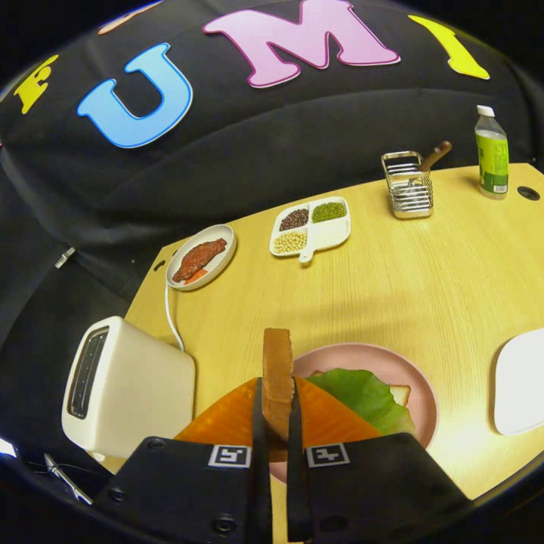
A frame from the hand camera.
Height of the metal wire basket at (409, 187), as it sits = 10.6 centimeters
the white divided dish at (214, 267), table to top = 2.9 centimeters
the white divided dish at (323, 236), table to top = 2.0 centimeters
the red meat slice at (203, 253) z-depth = 55.4 centimeters
